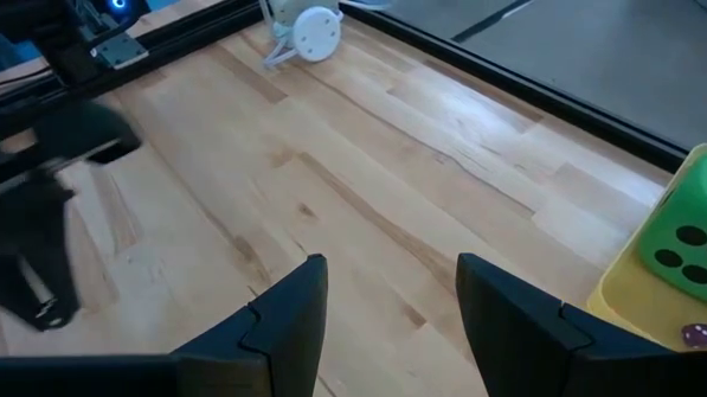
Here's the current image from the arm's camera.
Q: Is the green die seen at (x=698, y=231) on the gripper's right or left side?
A: right
Q: Relative to the gripper, is the tray seen at (x=634, y=301) on the left?
A: no
Q: How far is the green die seen at (x=698, y=231) beyond where the jaws currently end, along the gripper axis? (in inches)
A: about 5.4 inches
